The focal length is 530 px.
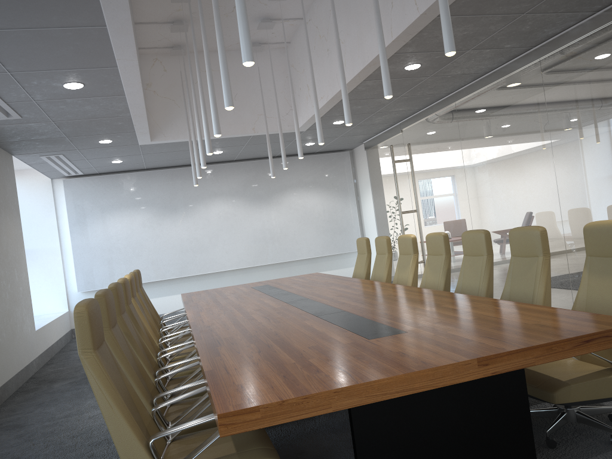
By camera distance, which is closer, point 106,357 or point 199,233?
point 106,357

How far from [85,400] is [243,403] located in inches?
183

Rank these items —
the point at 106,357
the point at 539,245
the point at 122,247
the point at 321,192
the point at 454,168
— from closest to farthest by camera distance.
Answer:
the point at 106,357, the point at 539,245, the point at 454,168, the point at 122,247, the point at 321,192

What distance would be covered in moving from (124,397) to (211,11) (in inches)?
250

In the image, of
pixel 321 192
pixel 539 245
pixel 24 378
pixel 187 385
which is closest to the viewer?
pixel 187 385

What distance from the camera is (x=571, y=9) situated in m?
5.43

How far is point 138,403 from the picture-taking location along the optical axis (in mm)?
3152

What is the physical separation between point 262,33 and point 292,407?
7.68 metres

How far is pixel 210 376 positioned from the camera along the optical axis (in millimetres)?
2924

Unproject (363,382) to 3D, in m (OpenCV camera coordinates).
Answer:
(0.26, 0.70, 2.43)

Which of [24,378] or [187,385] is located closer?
[187,385]

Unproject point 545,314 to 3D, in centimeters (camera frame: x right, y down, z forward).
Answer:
(151, 53, 335)

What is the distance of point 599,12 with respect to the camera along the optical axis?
5.61m

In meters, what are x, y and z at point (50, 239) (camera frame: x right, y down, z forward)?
(-5.54, 0.21, 11.48)

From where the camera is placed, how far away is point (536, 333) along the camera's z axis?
2.89 metres

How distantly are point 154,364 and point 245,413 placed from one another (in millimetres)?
2683

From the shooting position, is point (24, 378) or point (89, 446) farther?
point (24, 378)

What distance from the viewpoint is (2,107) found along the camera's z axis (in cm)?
632

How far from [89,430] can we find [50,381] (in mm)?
2857

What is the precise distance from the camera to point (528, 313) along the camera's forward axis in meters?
3.44

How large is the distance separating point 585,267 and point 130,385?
3.32 metres

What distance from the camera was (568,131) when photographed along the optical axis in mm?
6283

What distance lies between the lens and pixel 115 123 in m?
7.52
